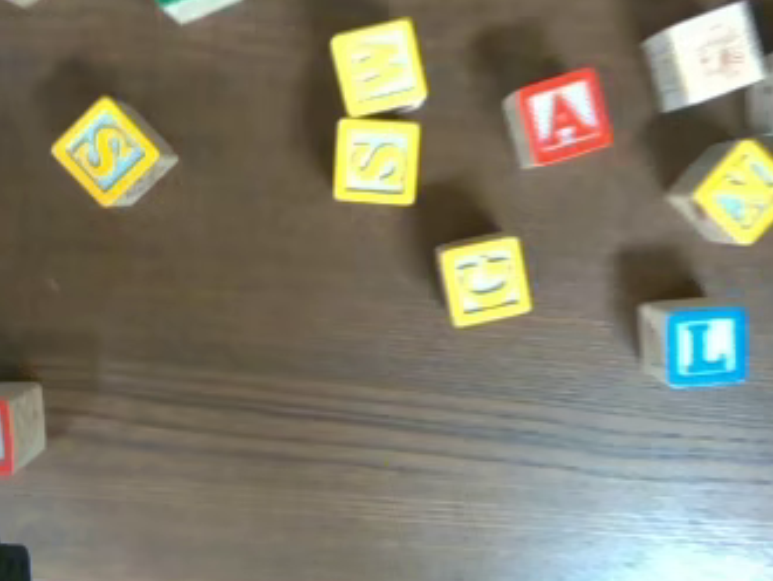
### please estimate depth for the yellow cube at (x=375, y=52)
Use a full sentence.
The yellow cube at (x=375, y=52) has a depth from the camera of 28 centimetres.

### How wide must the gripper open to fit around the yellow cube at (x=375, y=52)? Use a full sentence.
The true width of the yellow cube at (x=375, y=52) is 3 centimetres.

